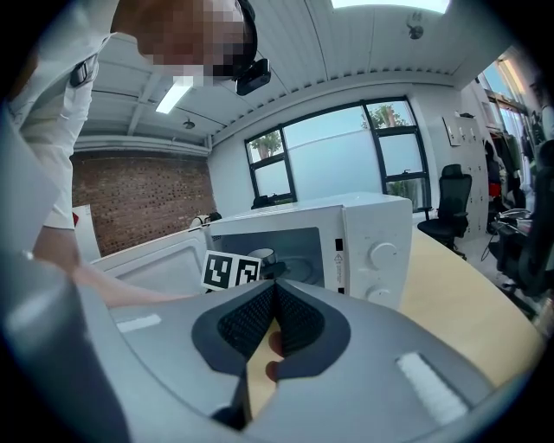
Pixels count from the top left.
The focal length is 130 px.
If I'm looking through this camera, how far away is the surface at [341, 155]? 208 cm
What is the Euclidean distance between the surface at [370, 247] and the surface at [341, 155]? 248 cm
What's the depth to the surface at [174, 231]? 229 cm
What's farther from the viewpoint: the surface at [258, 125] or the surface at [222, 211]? The surface at [222, 211]
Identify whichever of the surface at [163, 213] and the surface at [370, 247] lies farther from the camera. The surface at [163, 213]
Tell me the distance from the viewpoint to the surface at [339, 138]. 201 cm
